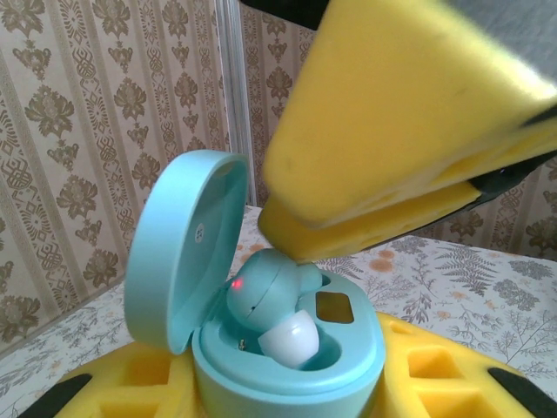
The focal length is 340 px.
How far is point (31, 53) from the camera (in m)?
0.46
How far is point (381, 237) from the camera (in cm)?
9.5
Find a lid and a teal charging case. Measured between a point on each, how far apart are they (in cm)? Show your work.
Lid: at (192, 205), depth ≈ 5.3 cm
Teal charging case: at (227, 357), depth ≈ 5.8 cm
Gap across the image ≈ 2.7 cm
Depth gap = 5.8 - 5.3 = 0.5 cm
Distance = √(gap across the image² + depth gap²) = √(2.7² + 0.5²) = 2.7 cm
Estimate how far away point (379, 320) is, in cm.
7.4
